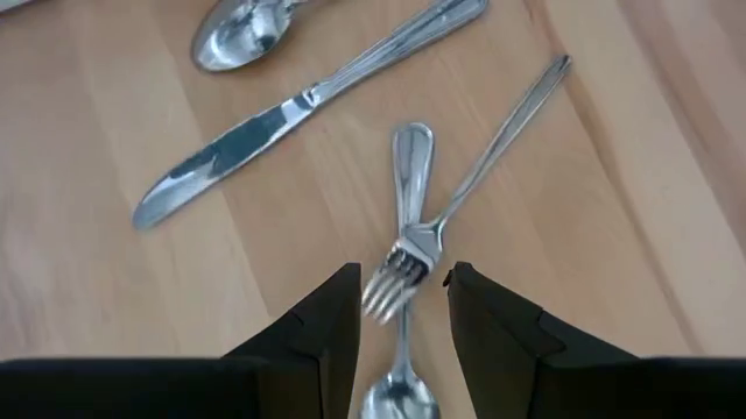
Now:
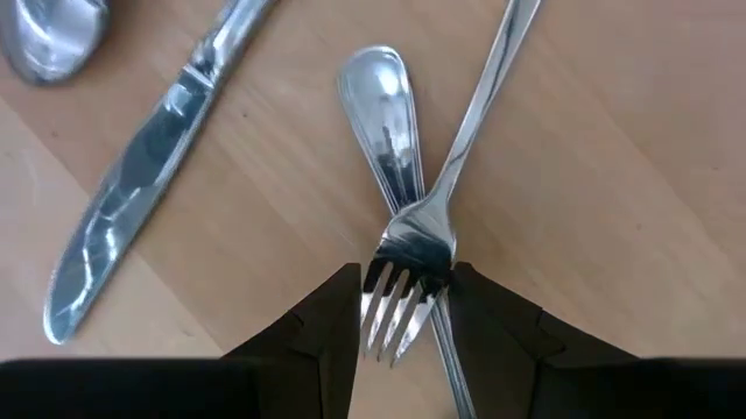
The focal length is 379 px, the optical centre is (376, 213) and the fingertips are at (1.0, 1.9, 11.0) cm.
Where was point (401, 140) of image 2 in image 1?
[417, 183]
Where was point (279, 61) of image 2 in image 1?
[356, 106]
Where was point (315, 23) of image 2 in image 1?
[384, 95]
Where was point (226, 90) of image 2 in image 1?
[319, 113]
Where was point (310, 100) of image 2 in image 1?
[367, 136]
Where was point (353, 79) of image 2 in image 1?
[398, 134]
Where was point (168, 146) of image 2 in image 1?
[269, 132]
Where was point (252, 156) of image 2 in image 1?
[319, 155]
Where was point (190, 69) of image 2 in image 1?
[304, 94]
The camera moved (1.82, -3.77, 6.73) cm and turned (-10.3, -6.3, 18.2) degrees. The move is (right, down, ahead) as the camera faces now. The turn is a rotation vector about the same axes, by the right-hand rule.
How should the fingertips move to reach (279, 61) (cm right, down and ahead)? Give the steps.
Same point in image 1: (356, 106)
Lens distortion: small
Without the rotation = (356, 106) rotated by (10.3, 6.3, -18.2) degrees = (351, 35)
Parallax in x = 351 - 279 = 72 px
Pixels from centre = 351 - 376 = -25 px
Depth = (focal length * move right - pixels from centre * move ahead) / parallax = (379 * 1.82 - (-25) * 6.73) / 72 = (689.78 - (-168.25)) / 72 = 858.03 / 72 = 11.9 cm
Right of the camera = (x - centre x) * depth / focal length = (279 - 376) * 11.9 / 379 = -3.0 cm
Down from the camera = (y - centre y) * depth / focal length = (61 - 213) * 11.9 / 379 = -4.8 cm
Offset = (right, down, depth) - fingertips = (-3.0, -4.8, 11.9) - (1.0, 1.9, 11.0) = (-4.0, -6.7, 0.9) cm
Between the fingers? no
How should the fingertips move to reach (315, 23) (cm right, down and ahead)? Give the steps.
Same point in image 1: (384, 95)
Lens distortion: small
Without the rotation = (384, 95) rotated by (10.3, 6.3, -18.2) degrees = (376, 12)
Parallax in x = 376 - 315 = 61 px
Pixels from centre = 376 - 376 = 0 px
Depth = (focal length * move right - pixels from centre * move ahead) / parallax = (379 * 1.82 - 0 * 6.73) / 61 = (689.78 - 0) / 61 = 689.78 / 61 = 11.3 cm
Right of the camera = (x - centre x) * depth / focal length = (315 - 376) * 11.3 / 379 = -1.8 cm
Down from the camera = (y - centre y) * depth / focal length = (23 - 213) * 11.3 / 379 = -5.7 cm
Offset = (right, down, depth) - fingertips = (-1.8, -5.7, 11.3) - (1.0, 1.9, 11.0) = (-2.8, -7.6, 0.3) cm
Between the fingers? no
